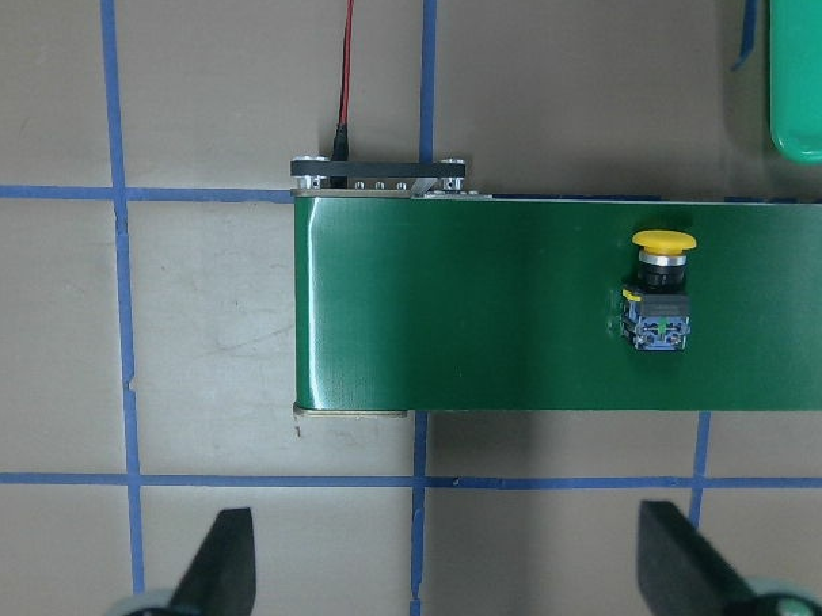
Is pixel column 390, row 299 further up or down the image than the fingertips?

up

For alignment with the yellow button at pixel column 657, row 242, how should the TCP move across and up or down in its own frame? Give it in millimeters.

right: 162mm, up: 61mm

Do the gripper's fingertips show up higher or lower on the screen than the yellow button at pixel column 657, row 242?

lower

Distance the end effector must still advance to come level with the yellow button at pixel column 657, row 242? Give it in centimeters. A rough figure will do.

27cm

